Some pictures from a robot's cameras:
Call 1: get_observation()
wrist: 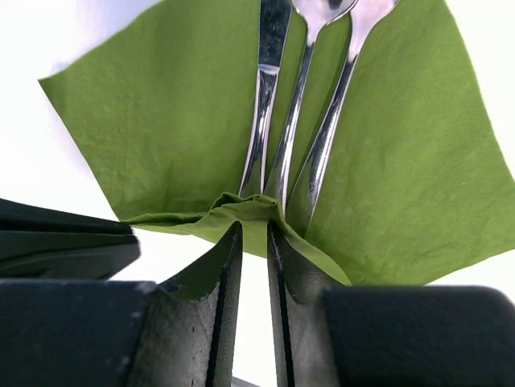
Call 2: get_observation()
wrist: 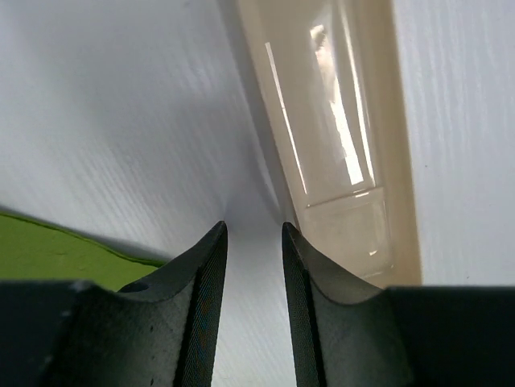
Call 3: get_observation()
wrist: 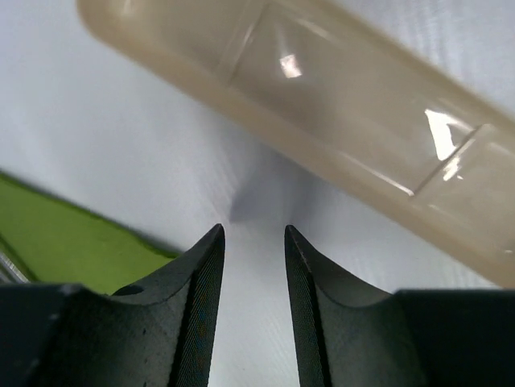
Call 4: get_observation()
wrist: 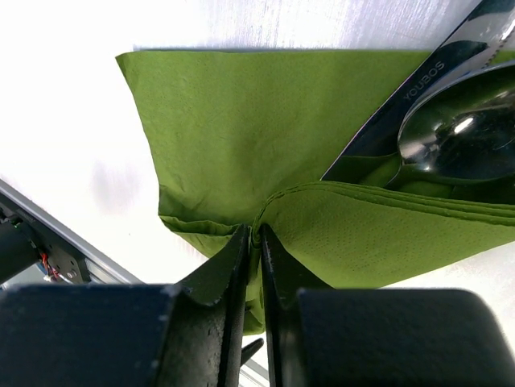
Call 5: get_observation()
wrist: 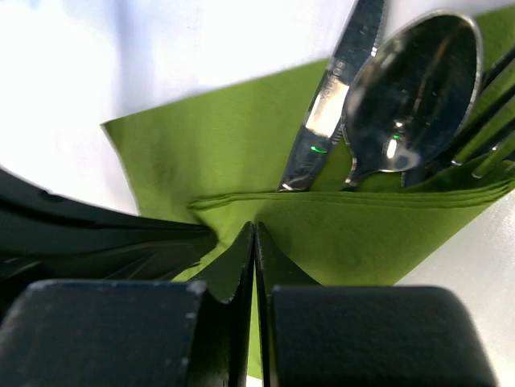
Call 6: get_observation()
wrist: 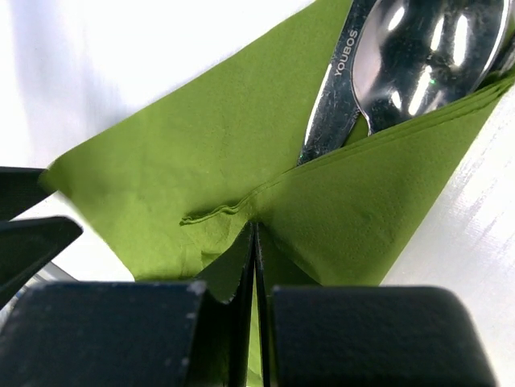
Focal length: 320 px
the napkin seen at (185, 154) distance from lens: 0.150 m
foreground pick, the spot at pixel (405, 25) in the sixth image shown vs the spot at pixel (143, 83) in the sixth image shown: the spot at pixel (405, 25) in the sixth image shown
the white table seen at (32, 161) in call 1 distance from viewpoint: 0.192 m
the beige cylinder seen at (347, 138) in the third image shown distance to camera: 0.127 m
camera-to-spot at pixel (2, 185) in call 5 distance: 0.117 m
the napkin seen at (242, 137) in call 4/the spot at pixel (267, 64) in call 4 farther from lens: the napkin seen at (242, 137) in call 4
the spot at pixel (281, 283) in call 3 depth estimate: 0.166 m
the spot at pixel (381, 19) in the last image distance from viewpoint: 0.094 m
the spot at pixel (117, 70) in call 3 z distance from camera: 0.137 m
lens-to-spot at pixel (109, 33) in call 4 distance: 0.166 m
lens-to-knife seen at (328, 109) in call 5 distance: 0.117 m
